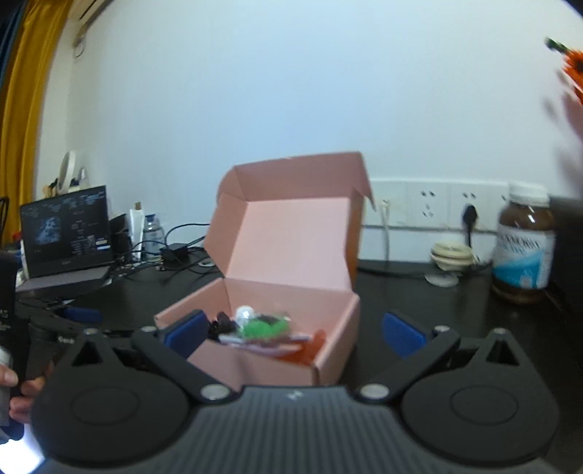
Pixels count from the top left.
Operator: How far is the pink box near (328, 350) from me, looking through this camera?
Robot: About 0.184 m from the camera.
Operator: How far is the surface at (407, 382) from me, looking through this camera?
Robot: About 0.059 m from the camera.
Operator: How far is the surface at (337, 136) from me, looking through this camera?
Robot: About 0.521 m from the camera.
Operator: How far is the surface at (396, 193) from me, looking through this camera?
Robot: About 0.496 m from the camera.
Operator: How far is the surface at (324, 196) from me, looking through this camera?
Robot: About 0.322 m from the camera.
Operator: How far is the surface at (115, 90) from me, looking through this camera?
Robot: About 0.803 m from the camera.
